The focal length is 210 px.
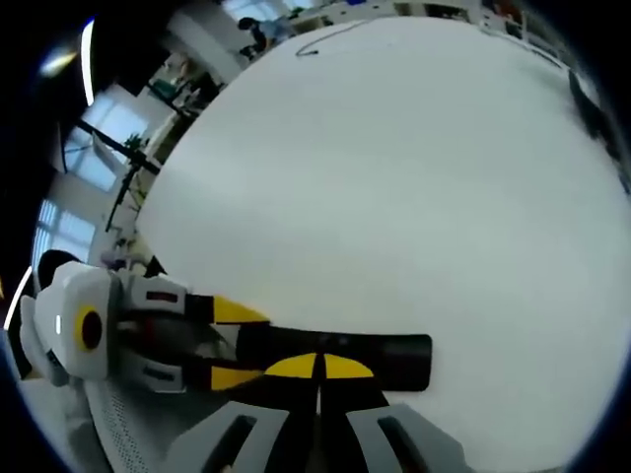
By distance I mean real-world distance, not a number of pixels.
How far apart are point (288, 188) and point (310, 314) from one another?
0.416 ft

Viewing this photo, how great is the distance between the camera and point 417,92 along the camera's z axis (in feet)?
0.58

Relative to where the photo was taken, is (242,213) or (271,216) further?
(242,213)

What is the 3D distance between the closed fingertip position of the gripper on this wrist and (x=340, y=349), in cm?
0.7

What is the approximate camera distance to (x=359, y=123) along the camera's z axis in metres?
0.20

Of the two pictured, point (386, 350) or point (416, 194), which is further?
point (416, 194)

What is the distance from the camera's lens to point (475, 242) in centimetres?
11.5

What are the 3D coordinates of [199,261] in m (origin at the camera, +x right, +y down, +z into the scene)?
(-0.151, 0.009, 0.237)

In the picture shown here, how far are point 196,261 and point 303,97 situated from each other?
0.30 metres

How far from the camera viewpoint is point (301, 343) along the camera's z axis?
0.14 metres

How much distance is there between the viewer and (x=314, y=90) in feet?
0.87

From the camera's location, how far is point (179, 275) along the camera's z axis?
25.3 cm

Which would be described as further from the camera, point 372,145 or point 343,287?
point 372,145

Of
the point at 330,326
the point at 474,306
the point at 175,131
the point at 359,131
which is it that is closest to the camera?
the point at 474,306

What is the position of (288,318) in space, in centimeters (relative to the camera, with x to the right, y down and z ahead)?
(-2.3, 5.1, 16.0)

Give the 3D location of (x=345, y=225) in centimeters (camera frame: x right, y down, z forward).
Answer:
(2.2, -2.3, 16.4)

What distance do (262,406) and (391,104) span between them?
28.3cm

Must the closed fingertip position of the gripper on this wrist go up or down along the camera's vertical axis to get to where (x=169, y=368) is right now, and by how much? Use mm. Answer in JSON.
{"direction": "down", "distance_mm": 25}

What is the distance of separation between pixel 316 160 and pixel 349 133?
0.158 feet

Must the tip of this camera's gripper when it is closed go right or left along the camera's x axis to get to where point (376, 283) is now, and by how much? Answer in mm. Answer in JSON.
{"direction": "right", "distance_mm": 29}

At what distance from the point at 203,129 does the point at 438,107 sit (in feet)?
1.91

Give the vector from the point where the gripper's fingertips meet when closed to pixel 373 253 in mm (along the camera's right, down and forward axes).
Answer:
(29, -56, 19)

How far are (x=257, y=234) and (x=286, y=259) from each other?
0.05m

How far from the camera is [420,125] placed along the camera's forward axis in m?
0.16

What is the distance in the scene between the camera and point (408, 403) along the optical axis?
0.335ft

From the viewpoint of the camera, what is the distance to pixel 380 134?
0.586 feet

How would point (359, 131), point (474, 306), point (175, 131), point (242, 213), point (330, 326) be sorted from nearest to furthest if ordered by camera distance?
point (474, 306) < point (330, 326) < point (359, 131) < point (242, 213) < point (175, 131)
